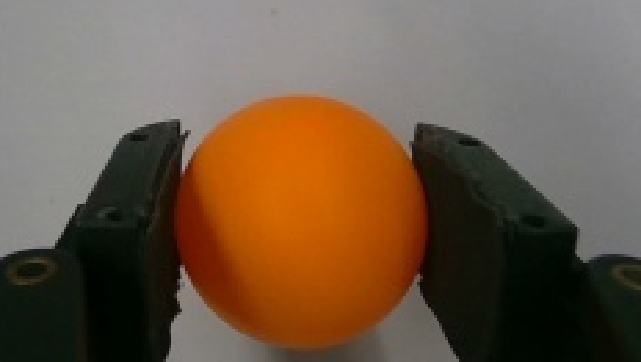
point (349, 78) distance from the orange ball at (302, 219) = 8.5 cm
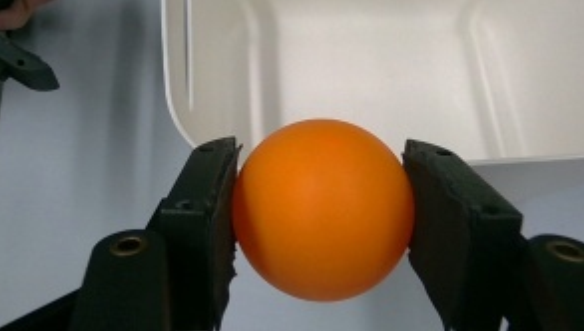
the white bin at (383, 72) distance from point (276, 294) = 18.7 cm
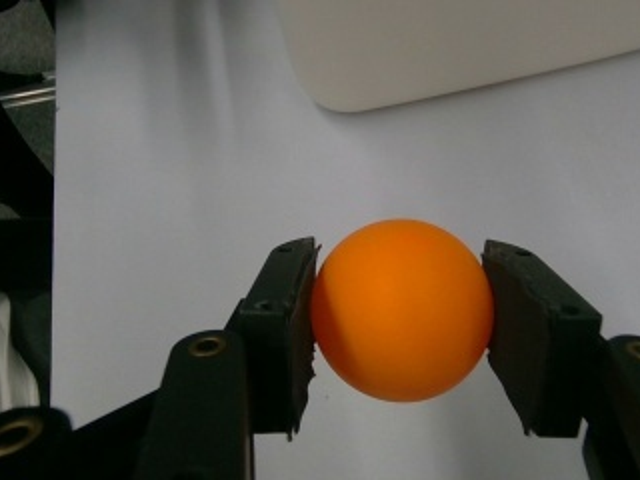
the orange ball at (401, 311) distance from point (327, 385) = 14.8 cm
